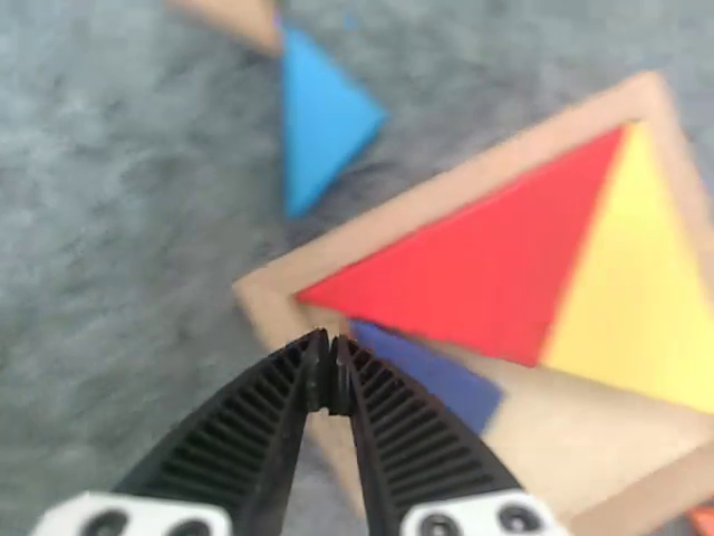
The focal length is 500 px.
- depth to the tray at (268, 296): 5.0 inches
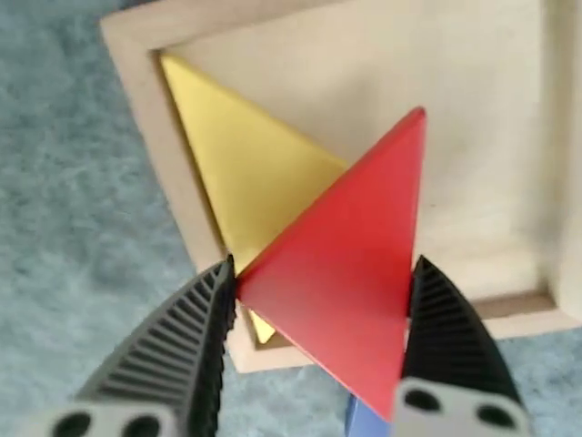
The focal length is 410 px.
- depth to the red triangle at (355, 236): 4.2 inches
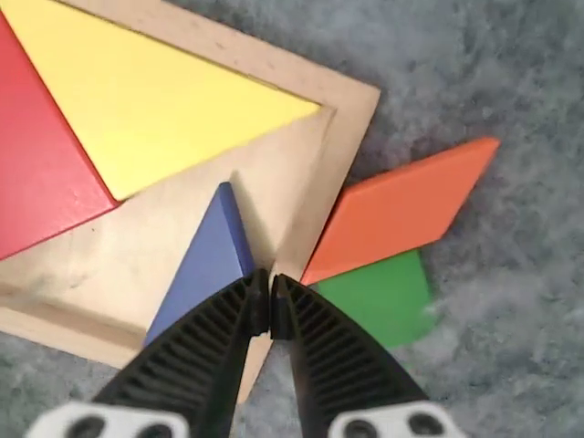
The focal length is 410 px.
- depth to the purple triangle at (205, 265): 5.4 inches
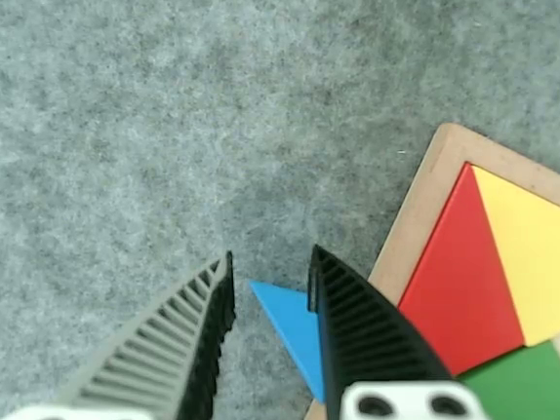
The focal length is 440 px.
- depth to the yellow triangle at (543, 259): 6.0 inches
